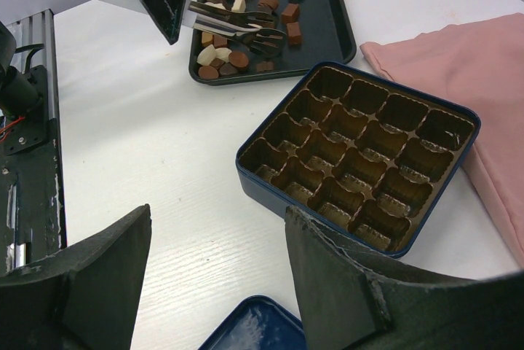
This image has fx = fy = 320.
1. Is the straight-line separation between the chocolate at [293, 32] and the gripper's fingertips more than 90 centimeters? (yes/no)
no
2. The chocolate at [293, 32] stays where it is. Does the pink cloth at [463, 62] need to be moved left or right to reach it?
left
